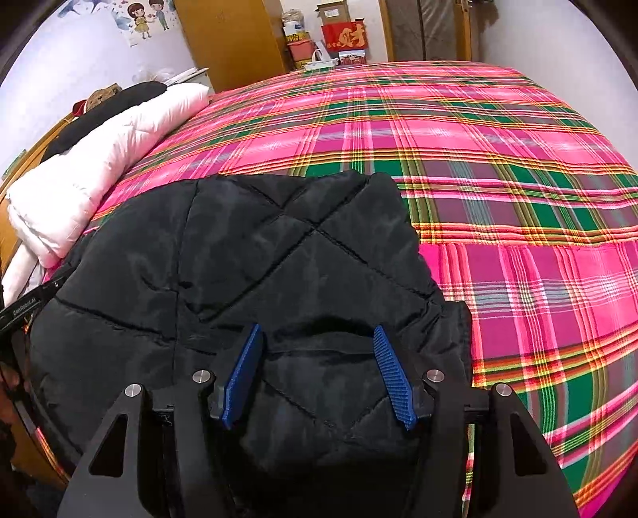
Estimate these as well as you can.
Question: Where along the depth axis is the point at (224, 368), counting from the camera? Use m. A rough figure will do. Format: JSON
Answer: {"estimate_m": 0.08}

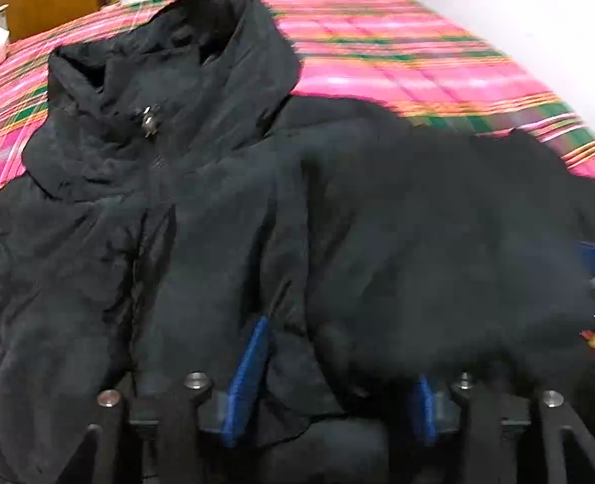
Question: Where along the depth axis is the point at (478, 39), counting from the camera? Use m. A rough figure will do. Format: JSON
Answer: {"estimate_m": 0.54}

